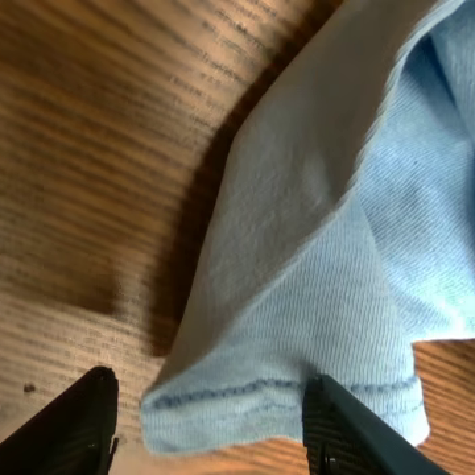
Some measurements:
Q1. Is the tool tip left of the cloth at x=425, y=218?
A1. Yes

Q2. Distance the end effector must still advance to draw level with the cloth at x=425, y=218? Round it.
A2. Approximately 0.02m.

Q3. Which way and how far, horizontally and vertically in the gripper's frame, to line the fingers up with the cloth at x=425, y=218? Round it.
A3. 0.05m right, 0.03m up.

